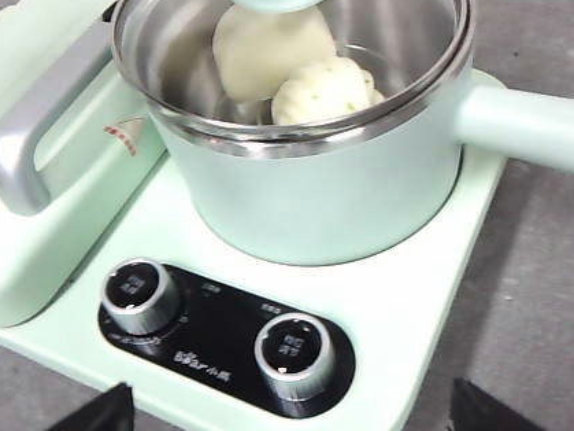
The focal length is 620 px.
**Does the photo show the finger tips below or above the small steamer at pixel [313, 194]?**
below

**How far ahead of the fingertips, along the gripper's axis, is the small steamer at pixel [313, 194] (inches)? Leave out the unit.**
6.0

